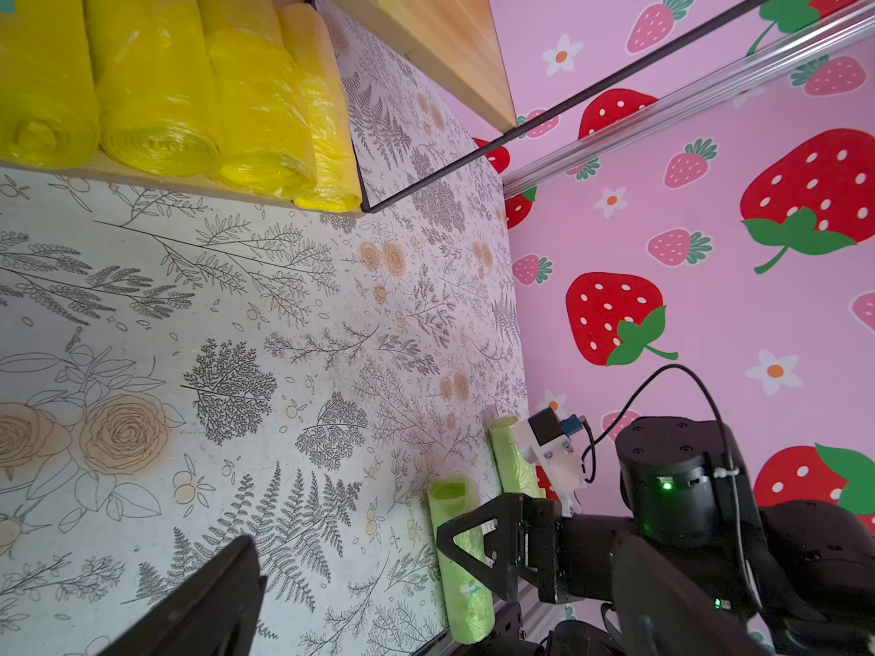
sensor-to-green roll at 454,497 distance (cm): 36
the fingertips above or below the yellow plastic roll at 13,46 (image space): below
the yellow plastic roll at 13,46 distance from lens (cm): 14
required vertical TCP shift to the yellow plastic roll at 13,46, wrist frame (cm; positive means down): -12
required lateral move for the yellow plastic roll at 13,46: left
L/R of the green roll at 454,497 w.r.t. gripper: right
